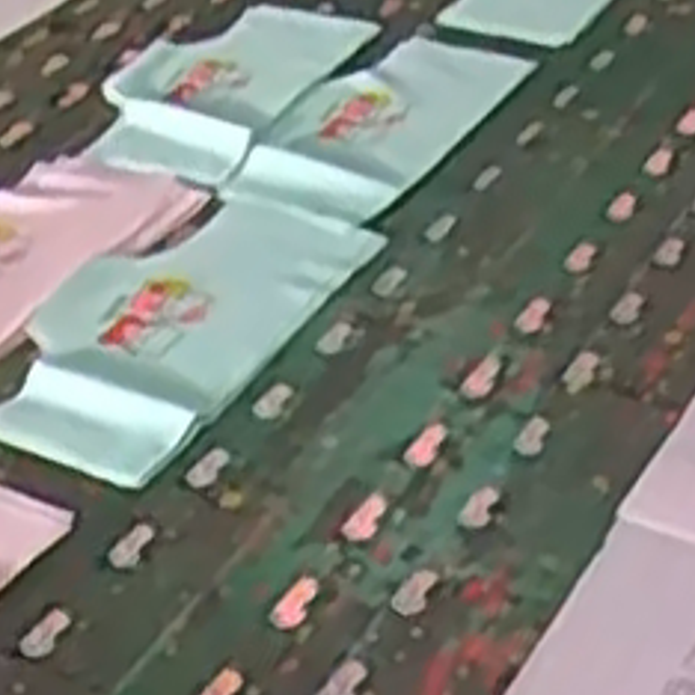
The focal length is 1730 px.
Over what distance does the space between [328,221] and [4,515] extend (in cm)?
35.4

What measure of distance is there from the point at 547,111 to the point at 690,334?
0.986ft

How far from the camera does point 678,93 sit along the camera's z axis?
1.36 meters

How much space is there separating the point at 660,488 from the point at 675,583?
0.248 ft

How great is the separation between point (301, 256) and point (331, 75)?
0.29 meters

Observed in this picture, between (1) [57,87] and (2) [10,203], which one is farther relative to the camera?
(1) [57,87]

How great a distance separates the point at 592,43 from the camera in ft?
4.81

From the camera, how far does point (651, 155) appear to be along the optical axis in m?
1.26

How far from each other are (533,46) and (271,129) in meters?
0.27

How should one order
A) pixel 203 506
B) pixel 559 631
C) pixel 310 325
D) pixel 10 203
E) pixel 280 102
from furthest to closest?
pixel 280 102, pixel 10 203, pixel 310 325, pixel 203 506, pixel 559 631

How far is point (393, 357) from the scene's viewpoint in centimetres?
107.2

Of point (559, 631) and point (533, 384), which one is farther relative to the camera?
point (533, 384)

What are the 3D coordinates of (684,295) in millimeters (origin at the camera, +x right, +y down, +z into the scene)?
(216, -33, 1116)

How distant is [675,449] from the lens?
38.50 inches

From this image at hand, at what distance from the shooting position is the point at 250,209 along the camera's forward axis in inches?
48.49

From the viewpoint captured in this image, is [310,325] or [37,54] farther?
[37,54]

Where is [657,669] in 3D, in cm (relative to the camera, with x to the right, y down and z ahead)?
(14.9, 15.5, 84.0)

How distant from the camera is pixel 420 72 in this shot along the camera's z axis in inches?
55.33

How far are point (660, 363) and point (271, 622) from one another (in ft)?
1.01

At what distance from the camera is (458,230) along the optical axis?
1.20 m

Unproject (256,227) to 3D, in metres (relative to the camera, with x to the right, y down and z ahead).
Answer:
(-0.063, -0.084, 1.210)

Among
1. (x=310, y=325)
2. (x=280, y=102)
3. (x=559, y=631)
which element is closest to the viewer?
(x=559, y=631)

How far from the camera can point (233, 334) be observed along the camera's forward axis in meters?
1.09
